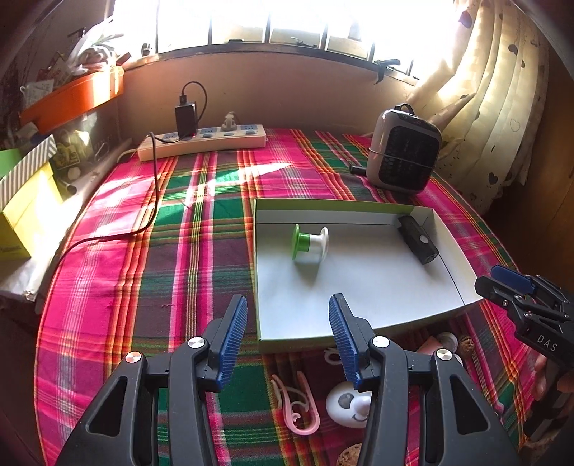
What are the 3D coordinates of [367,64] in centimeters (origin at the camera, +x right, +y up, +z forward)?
(21.0, 46.9, 40.9)

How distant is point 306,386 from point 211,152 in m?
0.388

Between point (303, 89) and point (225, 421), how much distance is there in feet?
2.041

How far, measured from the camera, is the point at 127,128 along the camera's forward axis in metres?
0.412

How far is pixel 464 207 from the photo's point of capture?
0.360 meters

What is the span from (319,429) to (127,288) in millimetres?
208

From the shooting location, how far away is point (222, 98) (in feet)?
1.453

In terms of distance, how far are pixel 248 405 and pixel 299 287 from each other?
4.39 inches

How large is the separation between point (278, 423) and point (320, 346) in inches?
2.66

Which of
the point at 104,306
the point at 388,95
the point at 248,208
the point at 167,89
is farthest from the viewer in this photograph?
the point at 388,95

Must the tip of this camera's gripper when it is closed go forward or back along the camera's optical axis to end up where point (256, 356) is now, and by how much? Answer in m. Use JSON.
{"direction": "forward", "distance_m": 0.022}

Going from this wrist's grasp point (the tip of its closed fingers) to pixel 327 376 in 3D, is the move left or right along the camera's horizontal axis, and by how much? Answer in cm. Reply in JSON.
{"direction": "right", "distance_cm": 3.1}

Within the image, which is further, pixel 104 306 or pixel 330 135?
pixel 330 135

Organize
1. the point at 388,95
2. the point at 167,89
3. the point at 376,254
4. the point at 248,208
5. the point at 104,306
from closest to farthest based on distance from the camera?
the point at 104,306 → the point at 376,254 → the point at 248,208 → the point at 167,89 → the point at 388,95

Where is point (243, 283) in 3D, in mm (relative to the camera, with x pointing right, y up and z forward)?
(-40, -36, 195)

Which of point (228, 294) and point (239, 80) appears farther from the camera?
point (239, 80)

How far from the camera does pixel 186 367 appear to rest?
62 mm

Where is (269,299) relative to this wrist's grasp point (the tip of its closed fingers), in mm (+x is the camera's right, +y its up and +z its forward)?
(-15, -13, 54)

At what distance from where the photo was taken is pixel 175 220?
0.240m

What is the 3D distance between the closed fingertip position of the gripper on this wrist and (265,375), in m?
0.066

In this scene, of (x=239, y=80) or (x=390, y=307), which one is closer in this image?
(x=390, y=307)

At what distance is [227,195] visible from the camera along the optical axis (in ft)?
0.911

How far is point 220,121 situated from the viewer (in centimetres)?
48.2

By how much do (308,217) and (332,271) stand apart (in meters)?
0.069

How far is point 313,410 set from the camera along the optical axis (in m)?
0.115

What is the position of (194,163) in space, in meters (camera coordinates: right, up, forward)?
(-0.157, 0.136, 0.337)

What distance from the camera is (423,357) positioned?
6.8 centimetres
